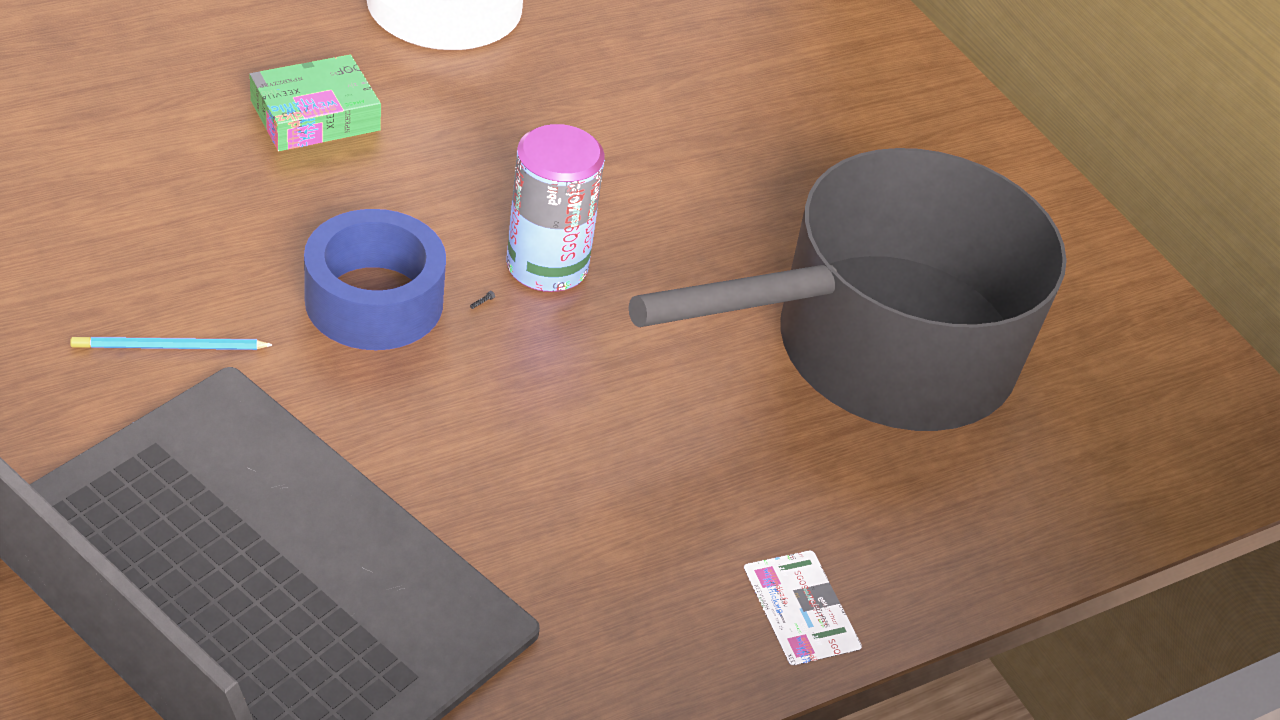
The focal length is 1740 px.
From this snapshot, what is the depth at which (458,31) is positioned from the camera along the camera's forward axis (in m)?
1.560

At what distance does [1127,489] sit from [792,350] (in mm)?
273

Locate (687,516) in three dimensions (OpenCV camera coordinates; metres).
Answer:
(0.034, 0.111, 1.234)

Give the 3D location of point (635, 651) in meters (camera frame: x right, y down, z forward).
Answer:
(-0.003, 0.193, 1.148)

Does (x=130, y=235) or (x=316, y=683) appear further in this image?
(x=130, y=235)

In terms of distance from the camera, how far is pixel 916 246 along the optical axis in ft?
4.725

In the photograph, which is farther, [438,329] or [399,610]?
[438,329]

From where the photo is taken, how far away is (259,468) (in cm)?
119.9

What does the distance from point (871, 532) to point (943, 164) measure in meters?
0.319

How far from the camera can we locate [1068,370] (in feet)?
4.557

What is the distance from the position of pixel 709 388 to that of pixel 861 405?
11.6 centimetres

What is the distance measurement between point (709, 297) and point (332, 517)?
0.976 feet

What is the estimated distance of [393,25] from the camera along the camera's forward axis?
1.570 metres

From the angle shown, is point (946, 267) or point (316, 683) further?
point (946, 267)

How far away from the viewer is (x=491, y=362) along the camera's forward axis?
131.4 centimetres

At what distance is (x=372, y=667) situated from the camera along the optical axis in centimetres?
109.9

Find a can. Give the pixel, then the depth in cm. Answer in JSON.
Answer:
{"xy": [554, 207], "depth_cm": 130.7}

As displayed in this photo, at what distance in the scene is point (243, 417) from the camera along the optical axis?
1229 mm
